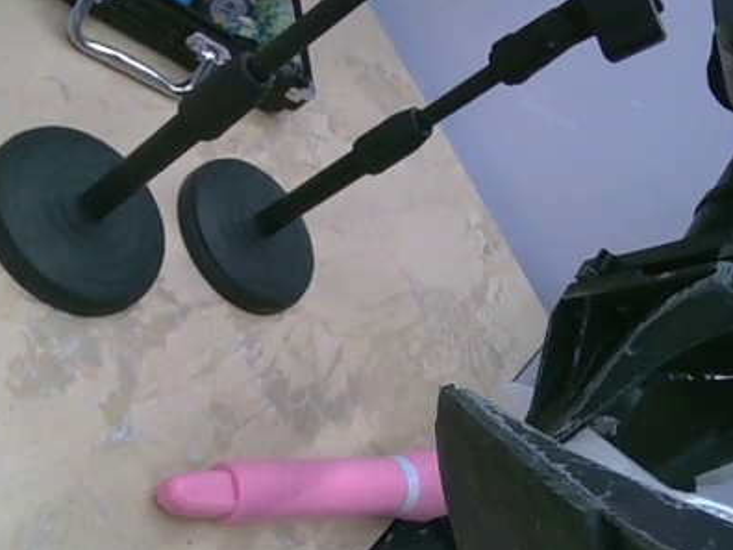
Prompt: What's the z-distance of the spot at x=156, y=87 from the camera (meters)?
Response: Roughly 0.516 m

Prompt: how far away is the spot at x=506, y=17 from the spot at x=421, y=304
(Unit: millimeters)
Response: Roughly 337 mm

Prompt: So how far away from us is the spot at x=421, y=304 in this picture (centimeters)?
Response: Roughly 67.2 cm

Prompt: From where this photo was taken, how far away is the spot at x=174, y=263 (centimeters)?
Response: Roughly 46.8 cm

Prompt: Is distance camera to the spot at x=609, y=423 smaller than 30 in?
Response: Yes

